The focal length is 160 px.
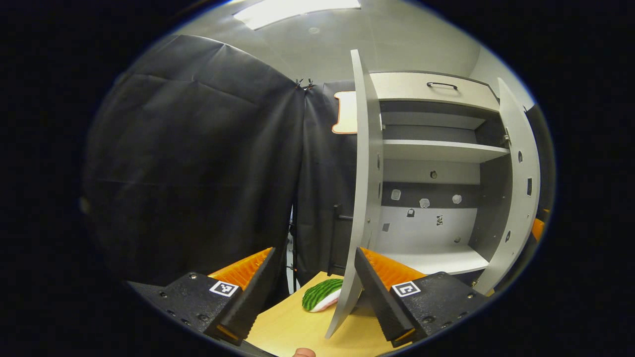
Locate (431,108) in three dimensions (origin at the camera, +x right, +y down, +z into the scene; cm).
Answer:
(36.8, -26.4, 35.7)

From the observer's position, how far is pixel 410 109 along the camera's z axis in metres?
0.409

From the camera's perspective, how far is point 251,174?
1.760ft

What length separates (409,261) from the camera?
427 millimetres

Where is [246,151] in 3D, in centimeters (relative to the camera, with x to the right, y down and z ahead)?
(-24.8, -11.7, 51.5)

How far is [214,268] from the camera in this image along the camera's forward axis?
379mm

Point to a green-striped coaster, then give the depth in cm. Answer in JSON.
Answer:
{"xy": [322, 294], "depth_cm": 45.7}

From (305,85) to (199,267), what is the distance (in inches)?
44.84

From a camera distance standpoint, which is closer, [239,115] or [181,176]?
[181,176]

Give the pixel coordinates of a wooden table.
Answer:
(297, 329)

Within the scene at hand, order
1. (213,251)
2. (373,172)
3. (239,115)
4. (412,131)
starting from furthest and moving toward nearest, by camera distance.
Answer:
(412,131) → (239,115) → (213,251) → (373,172)

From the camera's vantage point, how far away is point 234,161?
0.477 m

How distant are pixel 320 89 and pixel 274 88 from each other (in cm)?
29.2

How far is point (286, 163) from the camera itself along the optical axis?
694 millimetres

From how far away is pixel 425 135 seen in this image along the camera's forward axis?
528 mm

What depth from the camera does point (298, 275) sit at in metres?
0.801

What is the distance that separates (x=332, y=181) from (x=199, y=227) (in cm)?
58.9

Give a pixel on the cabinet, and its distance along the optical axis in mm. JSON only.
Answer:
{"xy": [436, 163], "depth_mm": 517}

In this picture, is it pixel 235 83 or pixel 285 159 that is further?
pixel 285 159

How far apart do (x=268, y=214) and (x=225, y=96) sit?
0.533 meters
